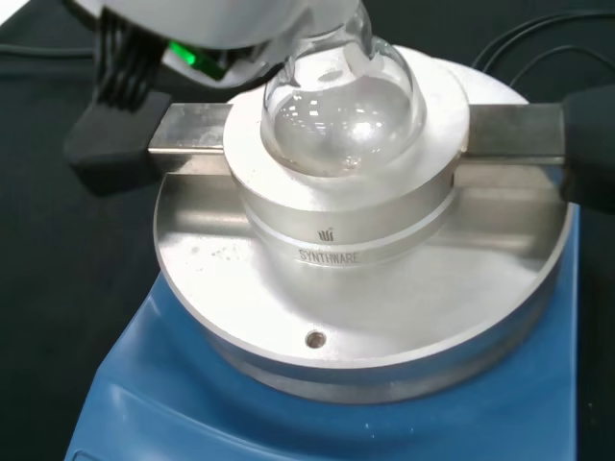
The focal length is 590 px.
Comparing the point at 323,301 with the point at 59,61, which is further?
the point at 59,61

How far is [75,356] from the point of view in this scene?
0.29 metres

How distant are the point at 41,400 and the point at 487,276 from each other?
0.695ft

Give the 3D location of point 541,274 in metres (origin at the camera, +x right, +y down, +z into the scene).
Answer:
(0.069, 0.013, 0.176)

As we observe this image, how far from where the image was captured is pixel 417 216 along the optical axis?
178mm

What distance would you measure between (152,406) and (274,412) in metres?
0.04

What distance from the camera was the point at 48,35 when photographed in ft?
1.57

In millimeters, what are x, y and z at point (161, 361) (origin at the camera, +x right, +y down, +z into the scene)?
(-53, 47, 211)

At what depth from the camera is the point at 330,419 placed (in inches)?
7.45

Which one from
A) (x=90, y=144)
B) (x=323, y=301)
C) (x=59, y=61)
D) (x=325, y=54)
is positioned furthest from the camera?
(x=59, y=61)

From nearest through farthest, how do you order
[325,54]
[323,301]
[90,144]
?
[325,54], [323,301], [90,144]

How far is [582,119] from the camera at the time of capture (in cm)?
17.4

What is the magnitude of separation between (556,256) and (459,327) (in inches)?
1.51

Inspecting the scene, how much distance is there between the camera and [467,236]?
18.6 centimetres

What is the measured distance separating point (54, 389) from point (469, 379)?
7.59 inches

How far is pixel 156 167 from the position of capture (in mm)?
207

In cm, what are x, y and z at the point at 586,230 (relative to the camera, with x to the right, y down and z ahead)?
(13.5, -0.1, 28.9)

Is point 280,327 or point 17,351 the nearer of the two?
point 280,327

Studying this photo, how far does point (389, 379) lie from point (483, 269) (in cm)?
4.4

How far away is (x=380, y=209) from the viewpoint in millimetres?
171

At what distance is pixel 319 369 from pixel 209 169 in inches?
3.14

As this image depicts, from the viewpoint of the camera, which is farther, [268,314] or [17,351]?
[17,351]

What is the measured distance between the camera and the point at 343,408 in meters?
0.19
